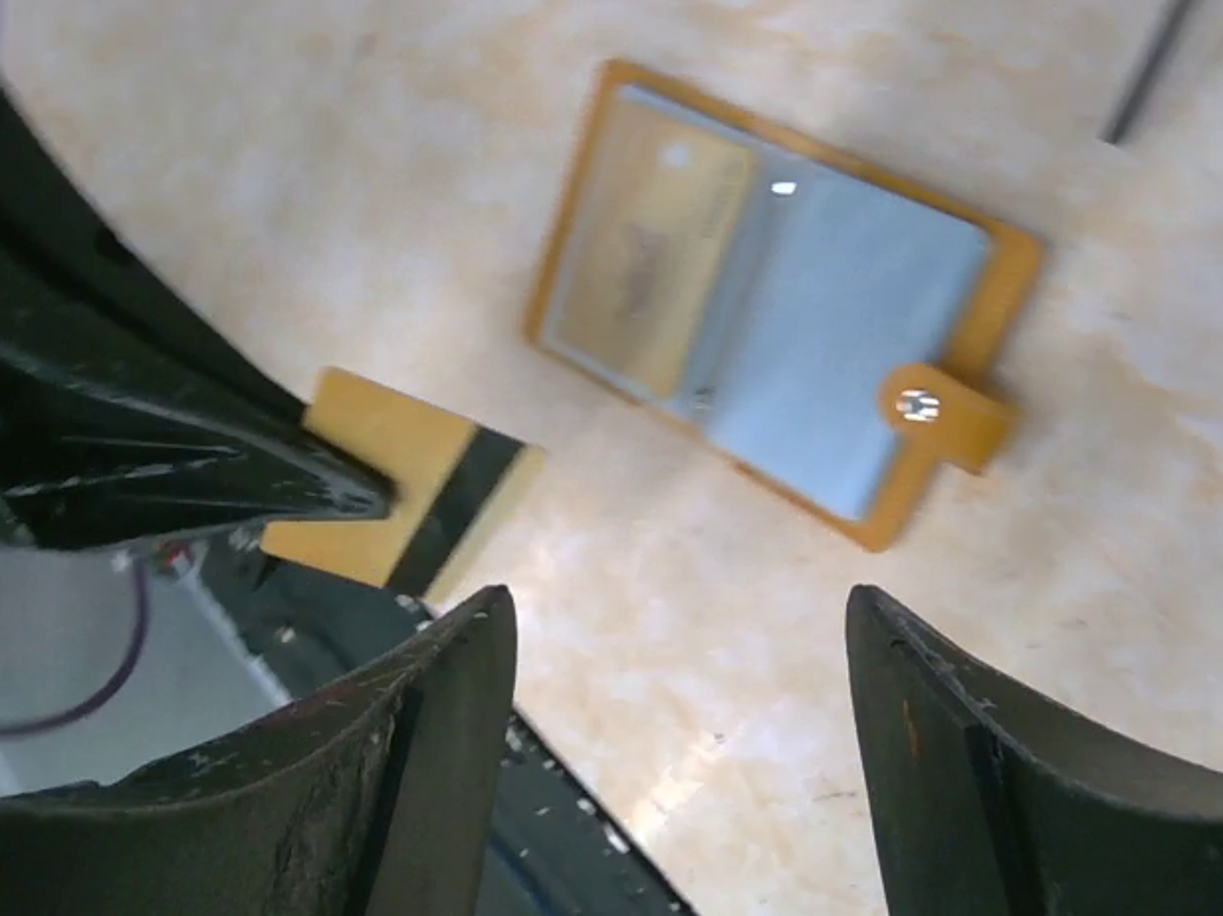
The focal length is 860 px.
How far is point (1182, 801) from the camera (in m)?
0.06
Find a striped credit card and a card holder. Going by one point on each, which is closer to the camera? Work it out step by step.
Striped credit card: pixel (460, 470), depth ≈ 20.9 cm
Card holder: pixel (776, 292), depth ≈ 26.7 cm
Depths: 20.9 < 26.7
Closer: striped credit card
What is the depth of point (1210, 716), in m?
0.23
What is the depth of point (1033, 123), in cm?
22.9
